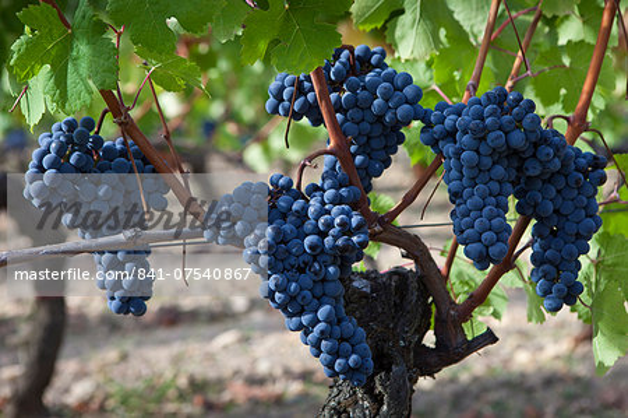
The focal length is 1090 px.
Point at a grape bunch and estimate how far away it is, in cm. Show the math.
Pixel: (526, 174)
Endpoints: (459, 104), (582, 288)
Size in the image = √((582 − 459)² + (288 − 104)²) = 221 px
Real size ≈ 21.0 cm
Distance from the camera = focal length × real size ÷ size in the image = 1090 × 21.0 ÷ 221 = 103.6 cm
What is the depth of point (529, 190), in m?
1.06
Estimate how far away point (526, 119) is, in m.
1.01
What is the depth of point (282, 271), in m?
1.02
